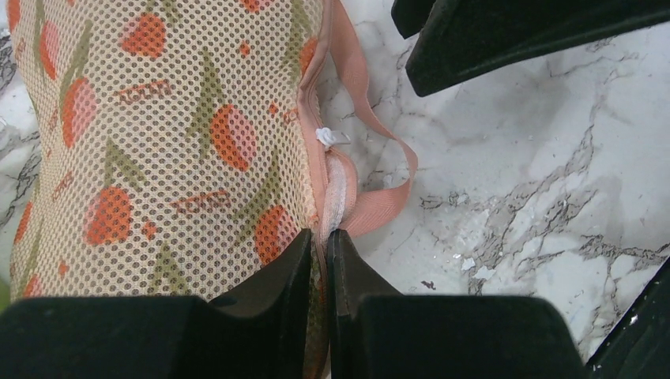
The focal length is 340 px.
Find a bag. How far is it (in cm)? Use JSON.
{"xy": [191, 171], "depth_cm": 13.8}
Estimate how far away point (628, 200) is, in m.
0.204
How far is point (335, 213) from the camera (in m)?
0.141
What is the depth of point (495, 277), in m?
0.196
